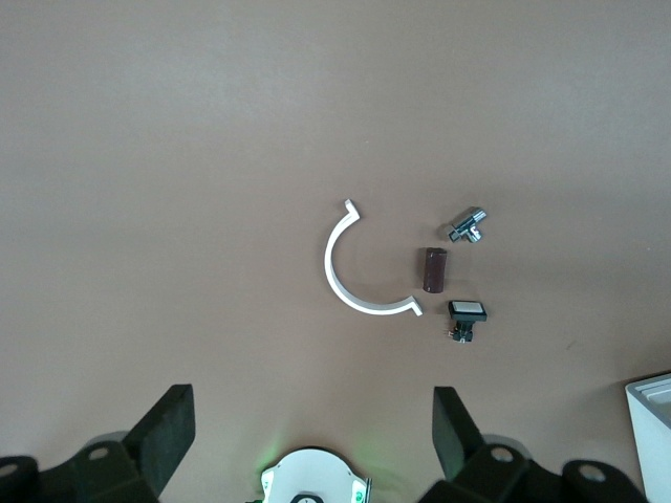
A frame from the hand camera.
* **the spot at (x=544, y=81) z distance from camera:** 52 centimeters
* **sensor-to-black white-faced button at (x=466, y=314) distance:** 59 centimeters
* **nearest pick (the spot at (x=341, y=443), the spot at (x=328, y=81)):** The spot at (x=328, y=81)
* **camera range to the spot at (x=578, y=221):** 57 centimeters
